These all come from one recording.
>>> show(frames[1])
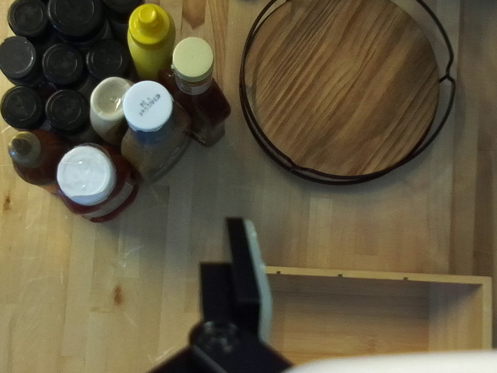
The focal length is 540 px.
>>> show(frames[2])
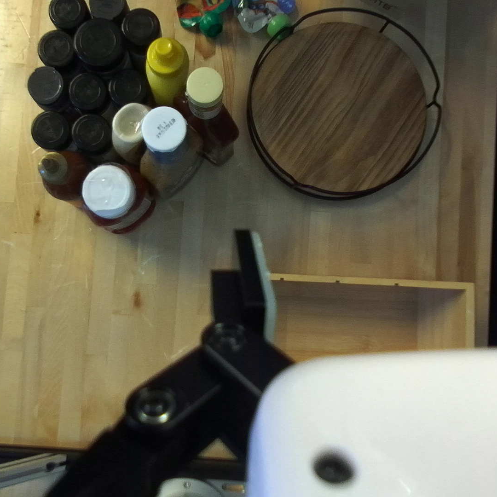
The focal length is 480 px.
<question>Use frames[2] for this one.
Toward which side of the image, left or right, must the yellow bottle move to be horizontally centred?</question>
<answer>Right</answer>
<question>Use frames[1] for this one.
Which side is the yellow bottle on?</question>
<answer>Left</answer>
